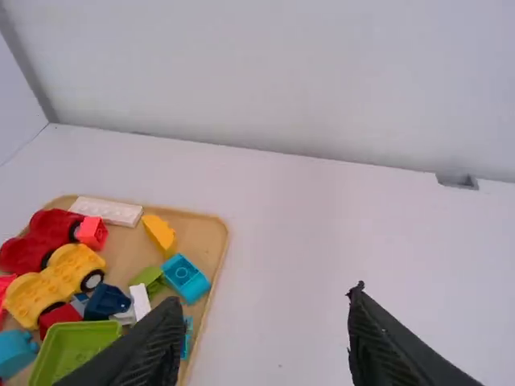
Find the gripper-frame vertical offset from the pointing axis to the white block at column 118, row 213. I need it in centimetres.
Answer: For the arm to point straight at the white block at column 118, row 213, its up/down shift in the gripper's own frame is 13.8 centimetres down.
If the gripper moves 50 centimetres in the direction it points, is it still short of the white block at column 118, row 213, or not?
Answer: No.
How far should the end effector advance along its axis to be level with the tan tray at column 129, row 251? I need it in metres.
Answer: About 0.259 metres.
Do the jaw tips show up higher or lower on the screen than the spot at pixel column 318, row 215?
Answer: In the image, the jaw tips appear lower than the spot at pixel column 318, row 215.
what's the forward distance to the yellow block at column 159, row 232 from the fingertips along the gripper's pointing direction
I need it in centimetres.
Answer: 25.7 centimetres forward.
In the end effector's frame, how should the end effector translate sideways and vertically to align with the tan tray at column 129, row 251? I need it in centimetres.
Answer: To line the gripper up with the tan tray at column 129, row 251 in its own frame, it should move 17.3 centimetres left and 16.8 centimetres down.
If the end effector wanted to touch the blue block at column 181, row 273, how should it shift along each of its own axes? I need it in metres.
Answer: Measured from the fingertips in the tool frame, the blue block at column 181, row 273 lies 0.097 metres left, 0.169 metres down and 0.218 metres forward.
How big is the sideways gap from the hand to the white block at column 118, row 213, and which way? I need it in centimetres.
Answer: 20.1 centimetres left.
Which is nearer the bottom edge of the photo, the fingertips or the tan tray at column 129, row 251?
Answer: The fingertips are nearer the bottom of the photo than the tan tray at column 129, row 251.
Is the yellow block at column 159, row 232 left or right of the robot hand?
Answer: From what I can see, left.
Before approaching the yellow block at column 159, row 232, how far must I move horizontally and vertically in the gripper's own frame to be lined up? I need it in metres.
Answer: The gripper should go 0.129 metres left and 0.138 metres down.
